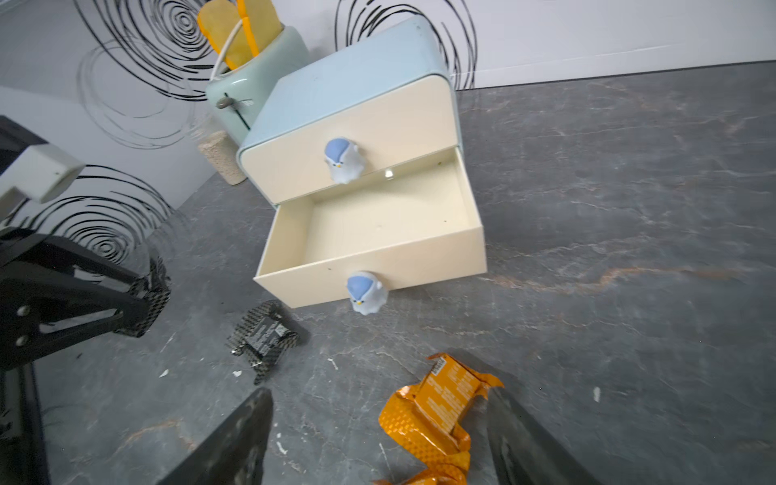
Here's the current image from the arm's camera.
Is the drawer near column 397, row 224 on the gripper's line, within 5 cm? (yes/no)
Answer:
Yes.
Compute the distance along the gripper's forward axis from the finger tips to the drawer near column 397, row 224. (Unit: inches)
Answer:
7 in.
